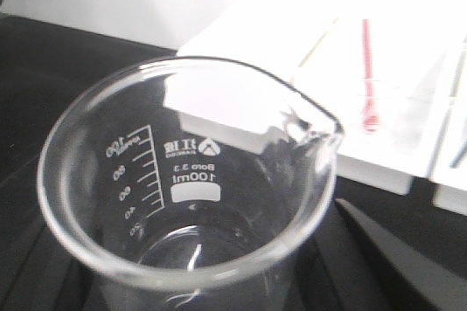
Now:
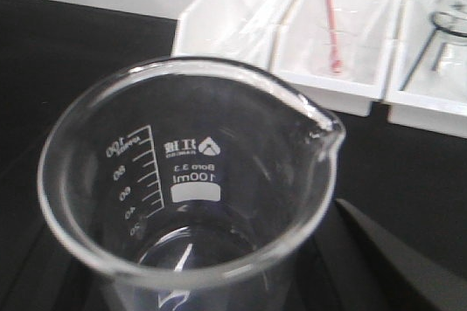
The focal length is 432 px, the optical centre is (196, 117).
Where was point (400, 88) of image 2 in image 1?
[451, 164]
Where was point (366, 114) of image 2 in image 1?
[405, 191]
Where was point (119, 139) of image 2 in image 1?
moved
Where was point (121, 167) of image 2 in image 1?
moved
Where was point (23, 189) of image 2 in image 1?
out of view
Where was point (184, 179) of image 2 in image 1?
moved
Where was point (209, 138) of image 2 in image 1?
moved
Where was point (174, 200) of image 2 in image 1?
moved
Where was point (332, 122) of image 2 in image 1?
on the gripper
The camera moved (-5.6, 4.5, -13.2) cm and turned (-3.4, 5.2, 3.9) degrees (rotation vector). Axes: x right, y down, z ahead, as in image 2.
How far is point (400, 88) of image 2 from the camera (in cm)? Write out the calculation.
In image 1: (451, 164)
Lens distortion: small
Without the rotation = (451, 164) rotated by (3.4, -5.2, -3.9) degrees = (402, 121)
Shift in y = 121 - 88 = 33 px
Pixels from centre = 121 - 117 = 4 px
Depth = (focal length · move down - pixels from centre · move ahead) / shift = (432 · 4.5 - 4 · (-13.2)) / 33 = (1944 - (-52.8)) / 33 = 1996.8 / 33 = 60.5 cm
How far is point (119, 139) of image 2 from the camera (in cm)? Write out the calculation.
In image 1: it moved, so can't triangulate
Estimated depth ≈ 11.6 cm
